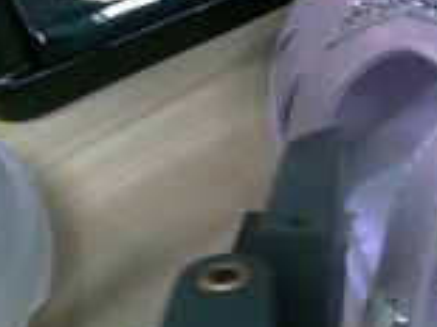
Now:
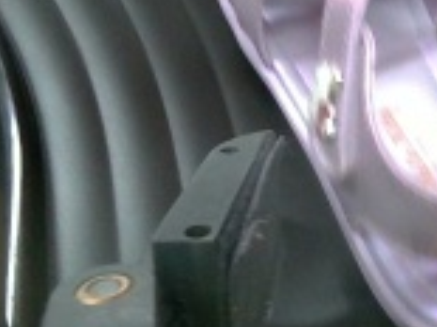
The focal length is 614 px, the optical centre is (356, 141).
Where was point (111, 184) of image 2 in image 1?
out of view
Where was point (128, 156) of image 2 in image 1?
out of view
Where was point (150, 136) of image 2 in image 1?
out of view
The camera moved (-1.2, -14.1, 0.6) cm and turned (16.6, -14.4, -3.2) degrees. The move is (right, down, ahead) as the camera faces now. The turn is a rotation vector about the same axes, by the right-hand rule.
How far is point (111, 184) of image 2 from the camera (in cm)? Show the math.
In image 1: out of view, so can't triangulate
Estimated depth ≈ 17.6 cm
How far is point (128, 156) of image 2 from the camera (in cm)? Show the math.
In image 1: out of view, so can't triangulate
Estimated depth ≈ 18.1 cm
